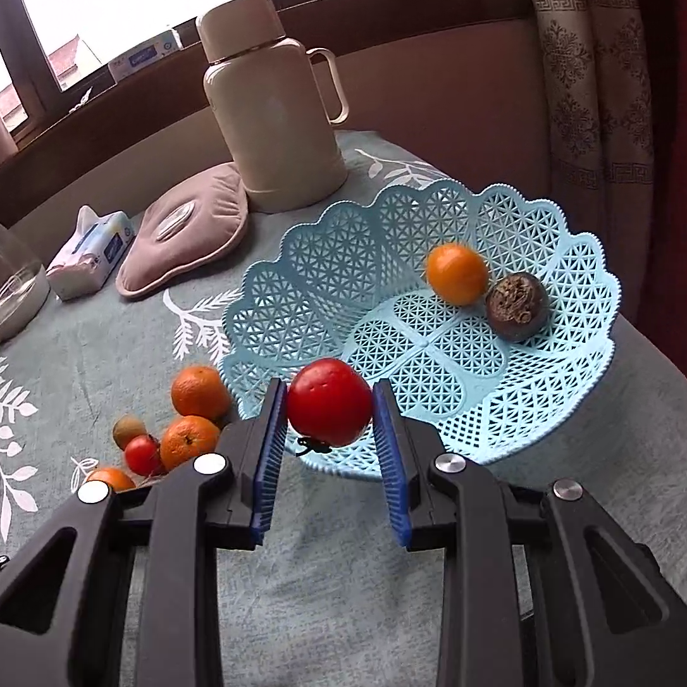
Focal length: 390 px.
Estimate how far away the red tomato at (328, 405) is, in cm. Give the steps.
Actual span ≈ 2.8 cm
Endpoints: (322, 358), (334, 447)
Span in the image = √((334 - 322)² + (447 - 358)²) = 90 px
Depth = focal length × actual span / span in the image = 390 × 2.8 / 90 = 12.1 cm
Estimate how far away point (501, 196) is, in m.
0.24
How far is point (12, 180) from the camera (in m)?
0.54
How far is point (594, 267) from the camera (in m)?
0.17
